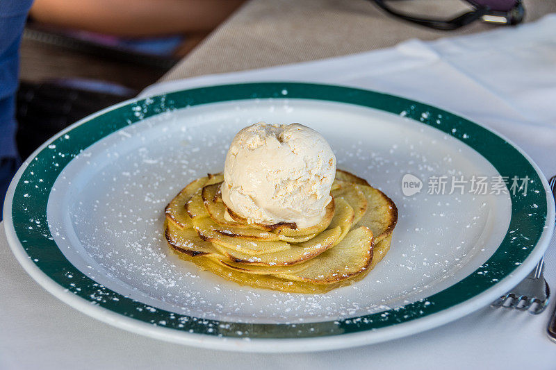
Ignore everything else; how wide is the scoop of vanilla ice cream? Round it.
6 centimeters
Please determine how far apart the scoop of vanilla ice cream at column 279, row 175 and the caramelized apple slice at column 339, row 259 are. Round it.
5 centimeters
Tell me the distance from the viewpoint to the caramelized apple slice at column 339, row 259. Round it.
43 centimeters
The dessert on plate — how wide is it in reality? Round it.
12 centimeters
